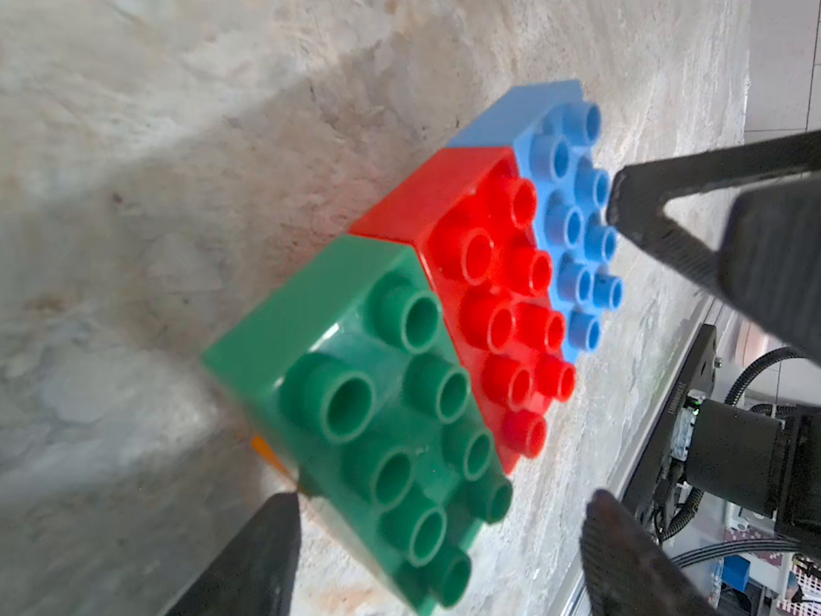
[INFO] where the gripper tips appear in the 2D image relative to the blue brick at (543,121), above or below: below
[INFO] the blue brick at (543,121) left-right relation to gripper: right
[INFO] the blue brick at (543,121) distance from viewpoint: 11.1 centimeters
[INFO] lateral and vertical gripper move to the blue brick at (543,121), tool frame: 2.5 centimeters to the right, then 6.3 centimeters up
